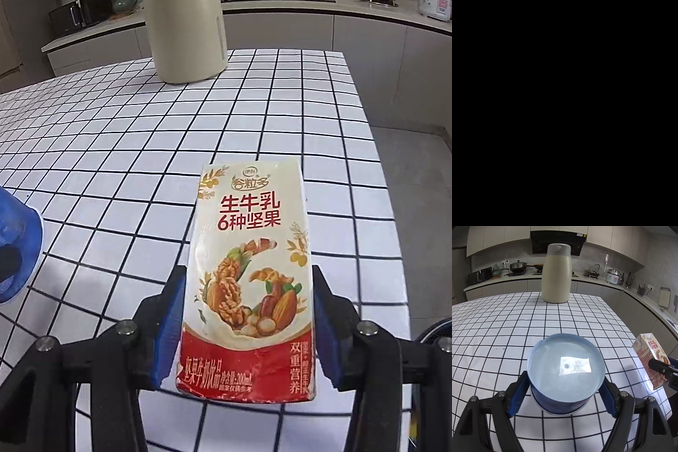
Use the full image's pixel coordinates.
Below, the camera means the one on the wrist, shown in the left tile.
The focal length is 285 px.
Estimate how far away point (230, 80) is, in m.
0.418
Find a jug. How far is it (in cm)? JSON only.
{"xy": [183, 10], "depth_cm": 34.2}
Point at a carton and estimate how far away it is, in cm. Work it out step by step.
Pixel: (248, 288)
Edge pixels: (187, 280), (311, 280)
Size in pixels = 311 − 187 = 124 px
True size ≈ 4.7 cm
Distance = focal length × true size / size in pixels = 285 × 4.7 / 124 = 10.8 cm
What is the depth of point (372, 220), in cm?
21.9
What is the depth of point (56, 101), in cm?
48.0
